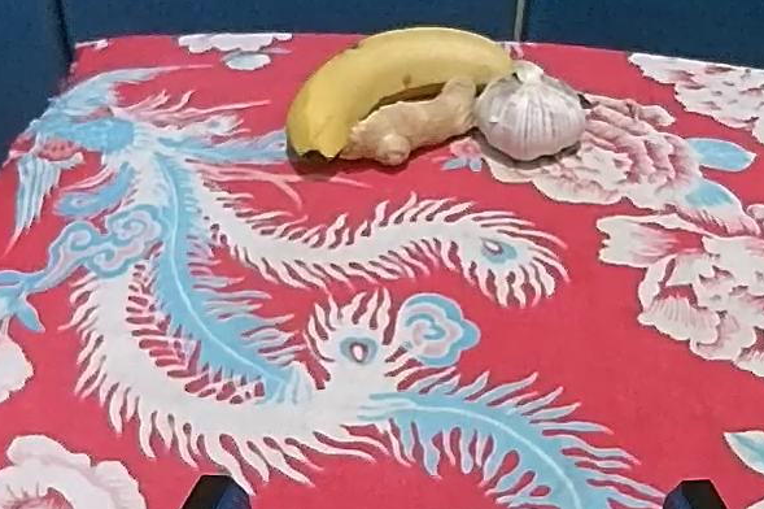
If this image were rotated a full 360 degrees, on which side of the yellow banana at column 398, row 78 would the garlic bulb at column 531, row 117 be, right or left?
Right.

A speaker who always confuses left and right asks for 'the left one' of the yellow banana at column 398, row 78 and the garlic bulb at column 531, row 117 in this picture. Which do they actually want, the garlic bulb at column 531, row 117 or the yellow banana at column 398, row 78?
The garlic bulb.

